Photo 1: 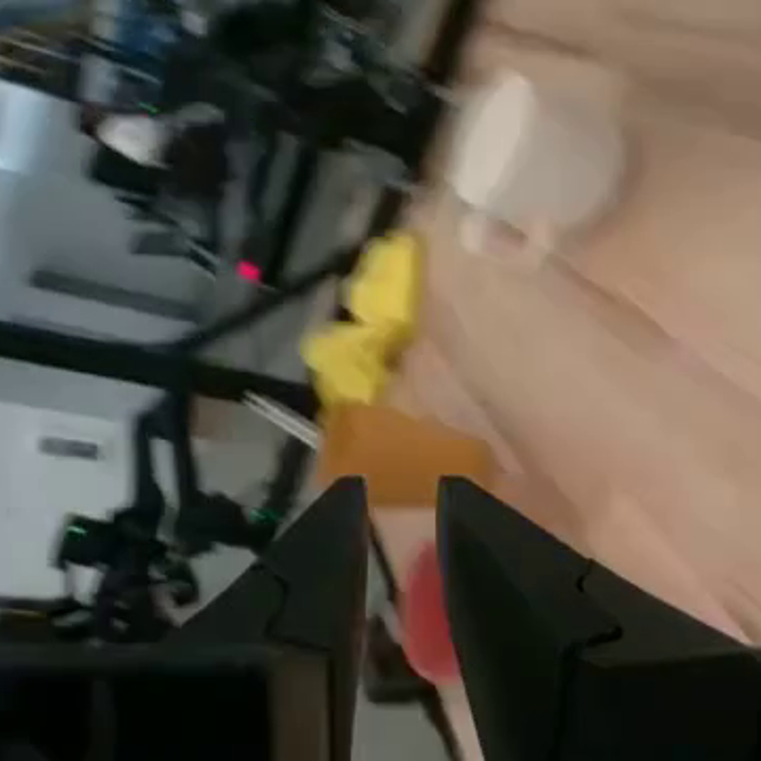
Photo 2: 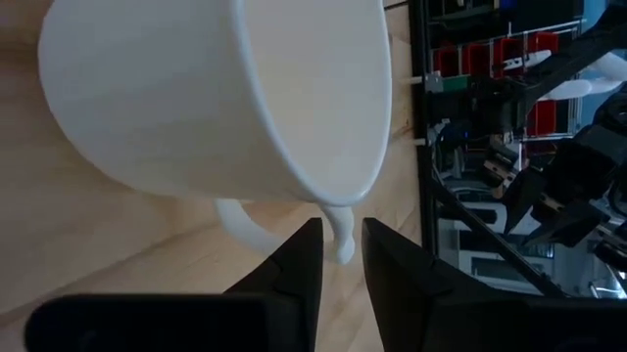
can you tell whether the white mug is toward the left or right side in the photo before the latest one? Right
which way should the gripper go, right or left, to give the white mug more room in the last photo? Right
